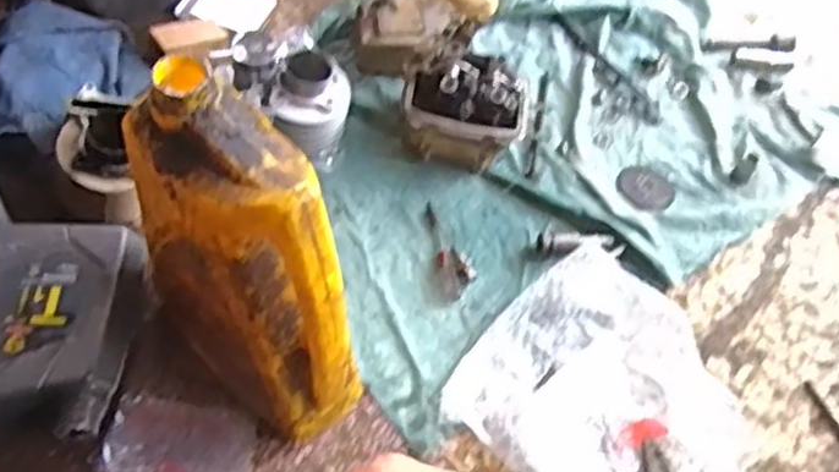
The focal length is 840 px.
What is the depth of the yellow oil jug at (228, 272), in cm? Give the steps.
Opposite edges: (201, 59), (282, 437)
Real size ≈ 31.2 cm
Apparent size = √((282 − 201)² + (437 − 59)²) = 387 px
Distance from the camera = focal length × real size / apparent size = 840 × 31.2 / 387 = 67.7 cm
